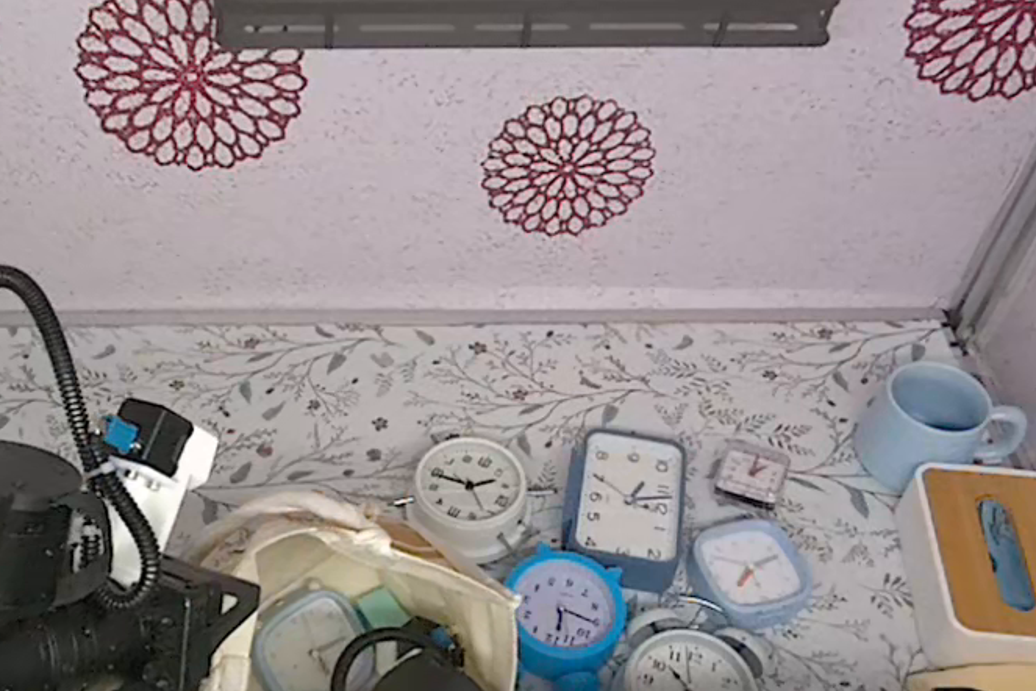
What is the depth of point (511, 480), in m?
1.05
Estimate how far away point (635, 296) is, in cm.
127.2
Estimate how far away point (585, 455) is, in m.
1.07
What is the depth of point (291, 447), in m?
1.13
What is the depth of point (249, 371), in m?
1.20
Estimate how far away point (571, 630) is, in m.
0.97
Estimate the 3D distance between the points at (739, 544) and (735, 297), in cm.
35.8
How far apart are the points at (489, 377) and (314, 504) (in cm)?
51.7
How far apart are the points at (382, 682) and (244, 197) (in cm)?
61.1
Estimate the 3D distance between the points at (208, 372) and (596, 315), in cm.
42.2
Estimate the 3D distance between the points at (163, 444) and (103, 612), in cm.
8.4
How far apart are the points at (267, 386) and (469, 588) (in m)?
0.53
